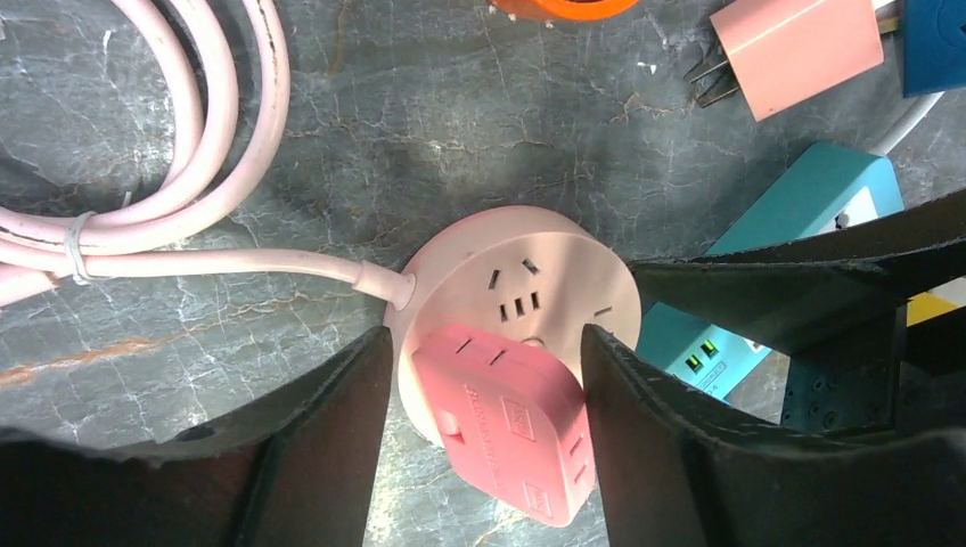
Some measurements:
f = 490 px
Counting the teal power strip and the pink plug, how many lie further left in the image than the pink plug: one or none?
Answer:
none
If the photo were read like a map with north at the top, which of the teal power strip or the salmon adapter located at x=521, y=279 would be further south?
Answer:
the salmon adapter
If someone pokes the left side of the teal power strip from the camera's perspective, does it slide closer or farther with respect to the pink plug?
Answer:
farther
